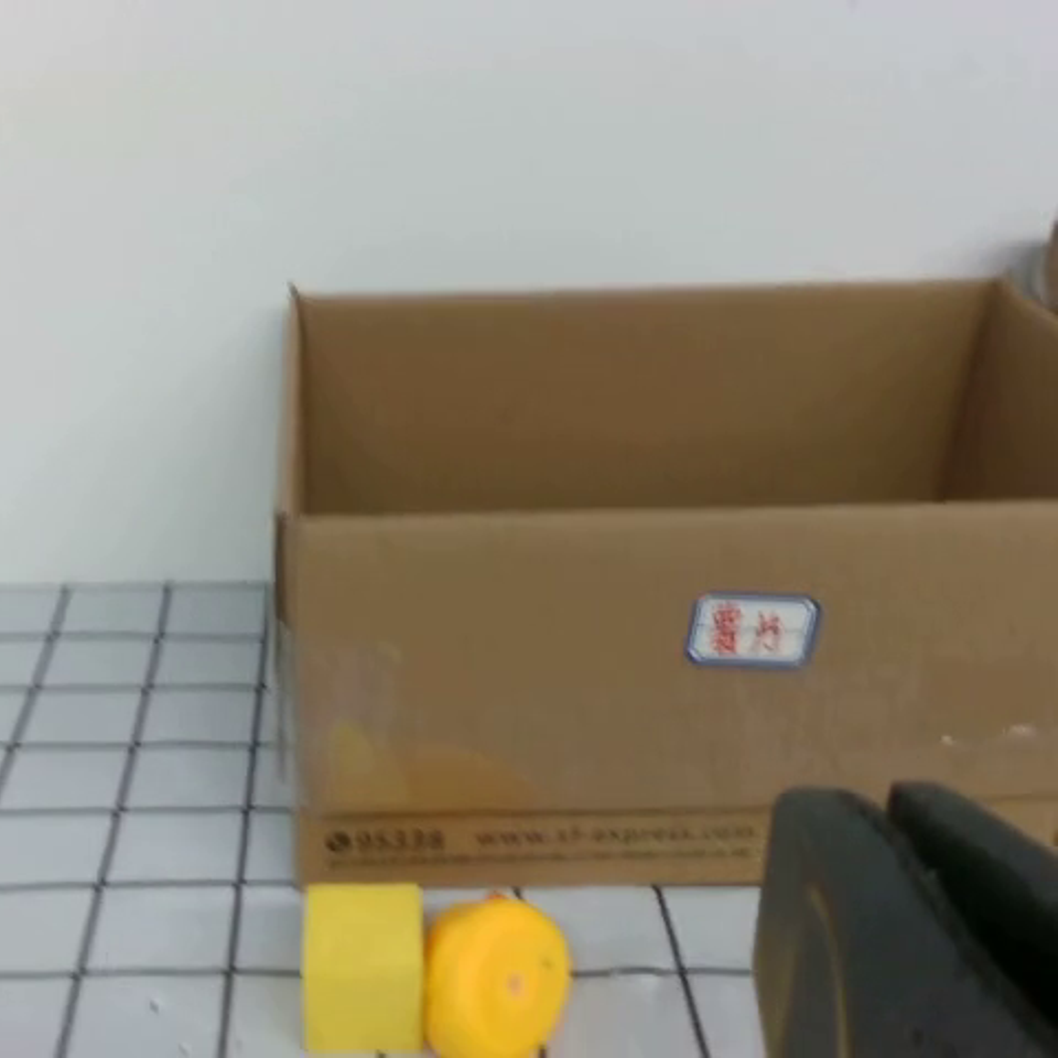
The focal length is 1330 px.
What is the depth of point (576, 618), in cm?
40.1
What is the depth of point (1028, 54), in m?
0.535
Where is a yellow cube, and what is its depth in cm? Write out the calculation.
Pixel: (364, 948)
Opposite edges: (303, 968), (422, 968)
Apparent span = 422 - 303 = 119 px
Real span: about 3.5 cm
Depth = focal length * real span / apparent span = 1330 * 3.5 / 119 = 39.1 cm
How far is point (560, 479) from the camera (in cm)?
61.2
